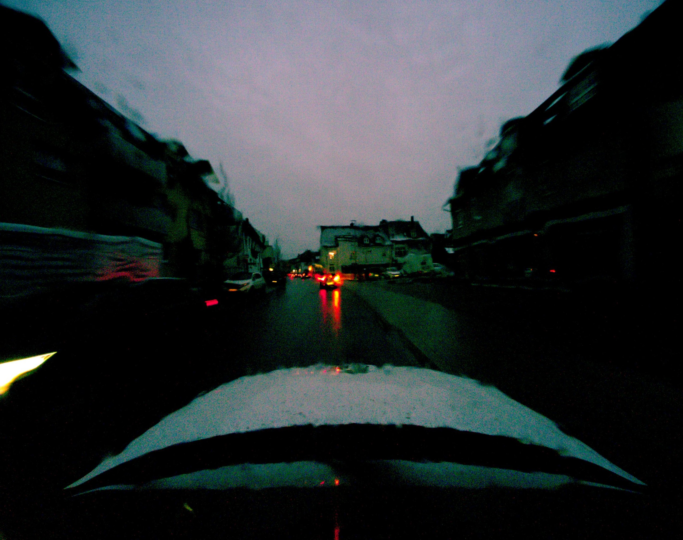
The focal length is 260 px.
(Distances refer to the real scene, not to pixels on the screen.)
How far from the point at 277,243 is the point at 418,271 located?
70.1 ft

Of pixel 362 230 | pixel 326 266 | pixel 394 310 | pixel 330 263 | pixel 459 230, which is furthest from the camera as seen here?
pixel 326 266

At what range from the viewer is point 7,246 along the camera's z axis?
4346 mm

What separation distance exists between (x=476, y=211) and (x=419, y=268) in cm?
1448

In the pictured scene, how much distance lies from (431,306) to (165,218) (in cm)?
1625

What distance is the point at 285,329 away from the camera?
279 inches

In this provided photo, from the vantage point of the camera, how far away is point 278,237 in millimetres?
39351

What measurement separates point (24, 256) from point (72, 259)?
769 millimetres

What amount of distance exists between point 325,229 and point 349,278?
2289cm

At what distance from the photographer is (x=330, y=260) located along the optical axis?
55.8 m

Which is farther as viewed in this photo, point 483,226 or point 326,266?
point 326,266

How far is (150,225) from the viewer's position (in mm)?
13377

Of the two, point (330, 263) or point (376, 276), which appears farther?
point (330, 263)

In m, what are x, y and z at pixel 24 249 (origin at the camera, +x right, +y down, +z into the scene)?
(-5.74, -0.34, 4.56)

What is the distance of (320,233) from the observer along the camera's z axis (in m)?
58.5

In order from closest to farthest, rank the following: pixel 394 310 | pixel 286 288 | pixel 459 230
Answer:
pixel 394 310 < pixel 459 230 < pixel 286 288

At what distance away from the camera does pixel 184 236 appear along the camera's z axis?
1750 cm

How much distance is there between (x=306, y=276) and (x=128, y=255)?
174 feet

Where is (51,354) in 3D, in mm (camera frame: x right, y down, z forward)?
(-2882, 826, 2497)

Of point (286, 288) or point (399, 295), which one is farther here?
point (286, 288)

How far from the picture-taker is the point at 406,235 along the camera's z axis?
6093 cm

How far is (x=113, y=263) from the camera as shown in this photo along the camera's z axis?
6.18 meters

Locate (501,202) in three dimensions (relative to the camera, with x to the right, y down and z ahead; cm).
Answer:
(965, -405, 1586)
